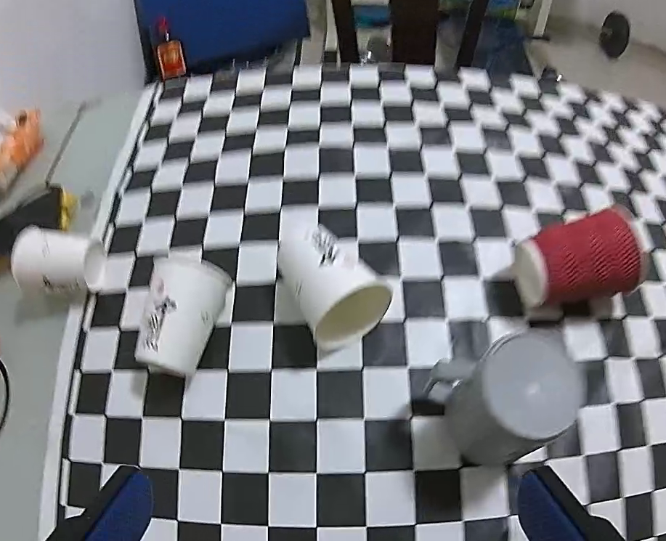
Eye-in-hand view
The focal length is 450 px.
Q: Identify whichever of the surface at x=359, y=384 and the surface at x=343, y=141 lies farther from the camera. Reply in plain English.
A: I think the surface at x=343, y=141.
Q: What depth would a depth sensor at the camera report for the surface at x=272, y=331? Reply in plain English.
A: Maybe 0.39 m.
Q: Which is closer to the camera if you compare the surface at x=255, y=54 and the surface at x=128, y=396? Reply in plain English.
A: The surface at x=128, y=396, I think.
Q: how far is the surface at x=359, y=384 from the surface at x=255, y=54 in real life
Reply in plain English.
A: Approximately 1.08 m.
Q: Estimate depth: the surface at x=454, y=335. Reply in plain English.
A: Looks like 0.38 m.
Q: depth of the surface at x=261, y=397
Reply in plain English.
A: It's roughly 0.36 m from the lens.
